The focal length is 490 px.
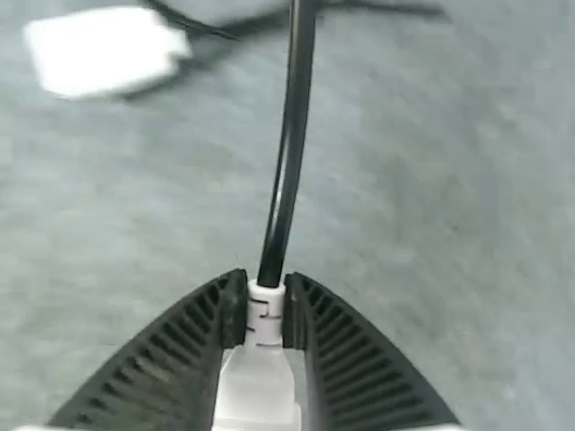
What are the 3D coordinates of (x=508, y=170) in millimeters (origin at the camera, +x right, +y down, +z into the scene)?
(115, -24, 255)

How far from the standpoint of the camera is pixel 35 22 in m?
0.223

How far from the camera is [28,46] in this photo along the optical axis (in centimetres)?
22.3

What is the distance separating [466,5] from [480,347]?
0.583 ft

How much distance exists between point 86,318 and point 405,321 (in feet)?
0.518

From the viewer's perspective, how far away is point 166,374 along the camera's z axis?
9.1 cm

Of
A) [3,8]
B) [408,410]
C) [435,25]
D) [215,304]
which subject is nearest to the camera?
[408,410]

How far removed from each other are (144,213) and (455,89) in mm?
167

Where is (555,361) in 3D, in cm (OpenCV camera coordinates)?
(14.7, 8.0, 26.8)

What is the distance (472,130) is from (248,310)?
0.180 metres

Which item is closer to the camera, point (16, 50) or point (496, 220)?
point (16, 50)

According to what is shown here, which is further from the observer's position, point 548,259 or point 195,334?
point 548,259

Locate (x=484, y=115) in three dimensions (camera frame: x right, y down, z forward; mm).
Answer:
(102, -51, 251)

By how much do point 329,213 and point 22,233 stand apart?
14.4 centimetres

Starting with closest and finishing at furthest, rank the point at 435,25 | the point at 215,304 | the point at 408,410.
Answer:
the point at 408,410, the point at 215,304, the point at 435,25

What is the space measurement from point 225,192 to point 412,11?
12.9cm

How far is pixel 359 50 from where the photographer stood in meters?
0.241

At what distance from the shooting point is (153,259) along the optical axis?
0.781 ft

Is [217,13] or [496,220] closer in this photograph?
[217,13]

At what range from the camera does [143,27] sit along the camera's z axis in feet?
0.750

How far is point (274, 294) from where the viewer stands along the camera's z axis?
12.1 centimetres

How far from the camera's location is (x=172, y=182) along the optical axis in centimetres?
23.6

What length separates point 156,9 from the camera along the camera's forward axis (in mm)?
229
